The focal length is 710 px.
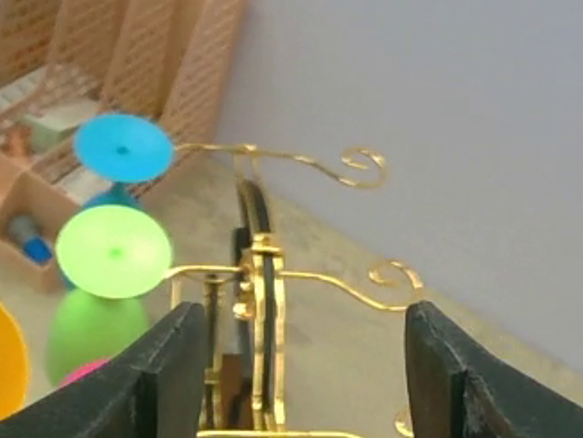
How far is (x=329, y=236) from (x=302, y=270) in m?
0.08

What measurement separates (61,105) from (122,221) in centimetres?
44.7

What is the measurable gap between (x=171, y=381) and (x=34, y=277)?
68.4 cm

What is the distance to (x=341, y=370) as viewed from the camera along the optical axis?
79.8 centimetres

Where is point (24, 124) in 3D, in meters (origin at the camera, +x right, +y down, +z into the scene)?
(-0.314, -0.110, 0.838)

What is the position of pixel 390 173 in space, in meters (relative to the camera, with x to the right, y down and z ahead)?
(0.121, -0.055, 0.863)

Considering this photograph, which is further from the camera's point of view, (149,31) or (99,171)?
(149,31)

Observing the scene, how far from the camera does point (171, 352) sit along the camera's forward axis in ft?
0.37

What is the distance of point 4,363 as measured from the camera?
0.905 ft

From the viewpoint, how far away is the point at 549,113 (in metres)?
0.73

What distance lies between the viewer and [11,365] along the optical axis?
10.84 inches

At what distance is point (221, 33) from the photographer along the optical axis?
818 mm

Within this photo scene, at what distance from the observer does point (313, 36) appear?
0.81 metres

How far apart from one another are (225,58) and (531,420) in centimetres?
82.2

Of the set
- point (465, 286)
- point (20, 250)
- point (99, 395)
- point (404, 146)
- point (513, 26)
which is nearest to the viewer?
point (99, 395)

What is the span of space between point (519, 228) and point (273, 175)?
0.33 metres

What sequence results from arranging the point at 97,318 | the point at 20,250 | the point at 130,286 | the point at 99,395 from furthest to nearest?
1. the point at 20,250
2. the point at 97,318
3. the point at 130,286
4. the point at 99,395

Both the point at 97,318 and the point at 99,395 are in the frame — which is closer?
the point at 99,395

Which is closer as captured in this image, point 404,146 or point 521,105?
point 521,105

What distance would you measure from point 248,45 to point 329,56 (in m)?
0.11

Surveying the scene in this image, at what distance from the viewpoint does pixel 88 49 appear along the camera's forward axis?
900mm

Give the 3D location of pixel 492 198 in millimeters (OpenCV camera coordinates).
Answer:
(233, -24, 813)

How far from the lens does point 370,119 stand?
0.83 metres
